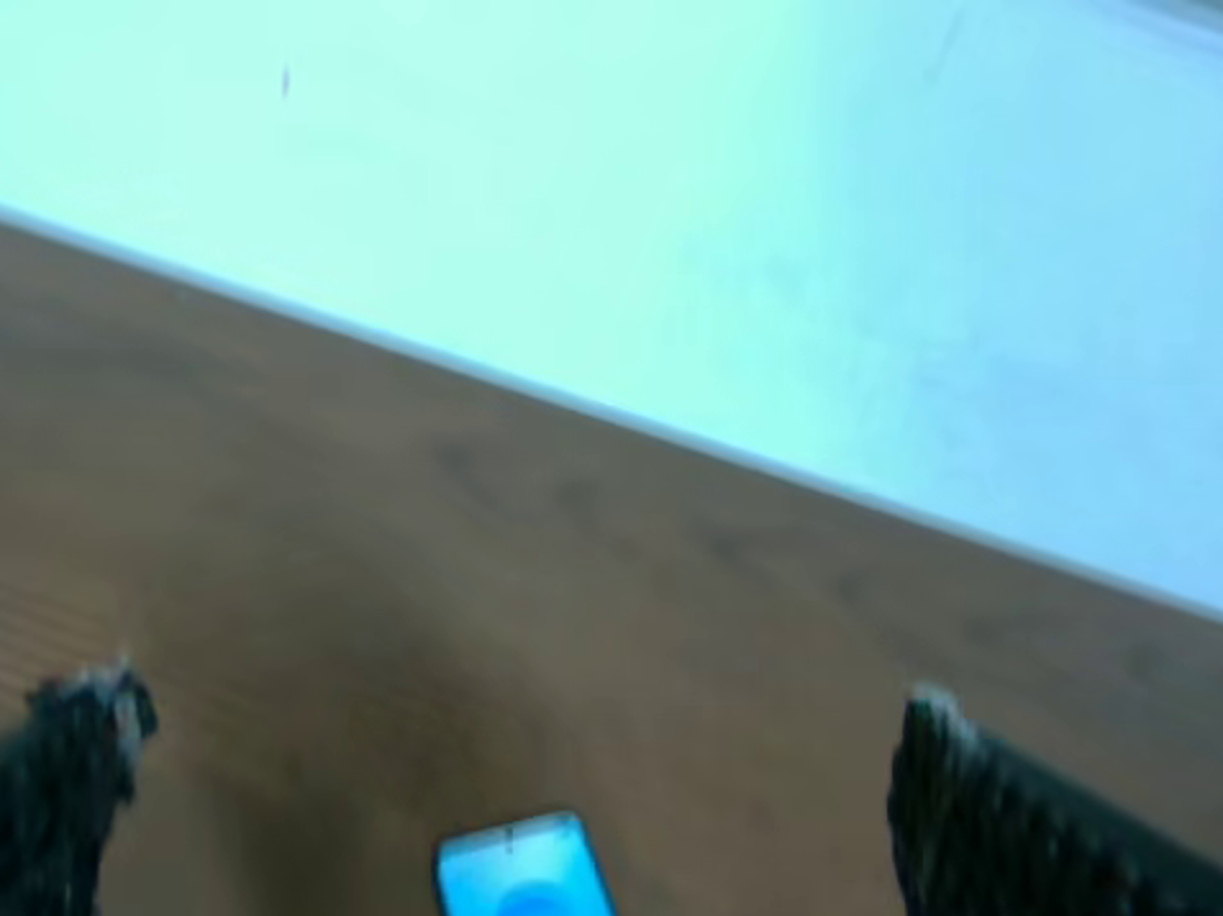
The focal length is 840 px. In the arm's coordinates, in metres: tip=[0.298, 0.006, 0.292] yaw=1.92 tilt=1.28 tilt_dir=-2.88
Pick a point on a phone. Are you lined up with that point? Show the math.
Phone: at (516, 871)
Where the gripper would land if lowered vertically: below the picture
Gap right in the picture ~ 0.082 m
Gap up in the picture ~ 0.101 m
Picture right, in the arm's axes = (cos(yaw), sin(yaw)) = (cos(1.92), sin(1.92)) = (-0.342, 0.940)
Picture up, in the arm's axes = (-sin(yaw), cos(yaw)) = (-0.940, -0.342)
Move = gap right * picture right + gap up * picture up = 0.082 * (-0.342, 0.940) + 0.101 * (-0.940, -0.342) = (-0.123, 0.043) m
New position = tip + move = (0.298, 0.006) + (-0.123, 0.043) = (0.175, 0.049) m
Distance to move = sqrt((-0.123)**2 + 0.043**2) = 0.130 m
Lined up (within 0.02 m)? 0.130 >= 0.02, so no
